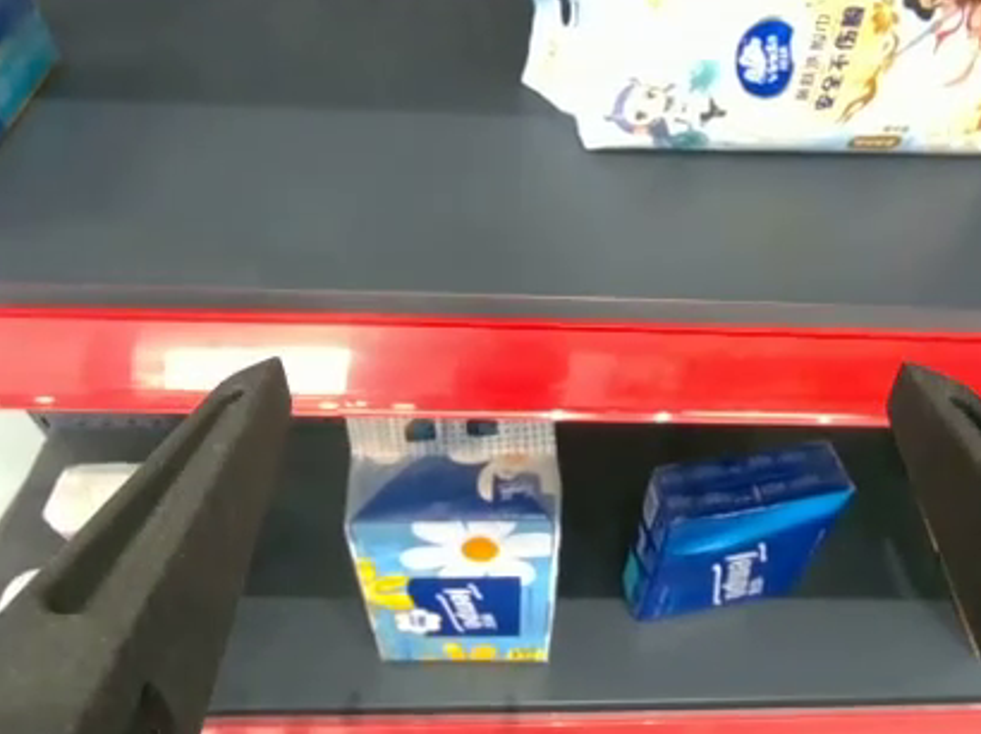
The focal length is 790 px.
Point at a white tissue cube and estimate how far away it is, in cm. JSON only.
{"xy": [453, 570], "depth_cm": 54.0}
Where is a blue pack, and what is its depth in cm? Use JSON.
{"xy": [730, 531], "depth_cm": 58.8}
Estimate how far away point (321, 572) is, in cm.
70.1
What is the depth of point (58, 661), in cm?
7.2
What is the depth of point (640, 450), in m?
0.788
